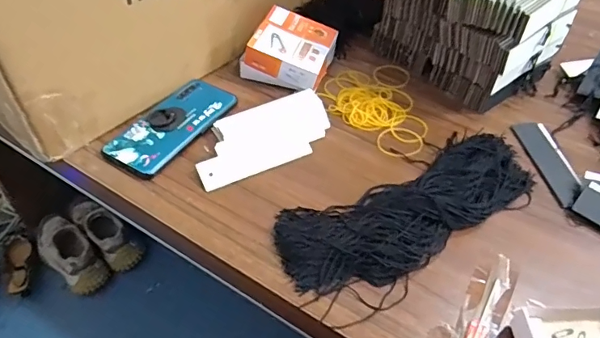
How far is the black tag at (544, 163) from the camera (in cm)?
52.2
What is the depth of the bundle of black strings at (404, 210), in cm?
45.8
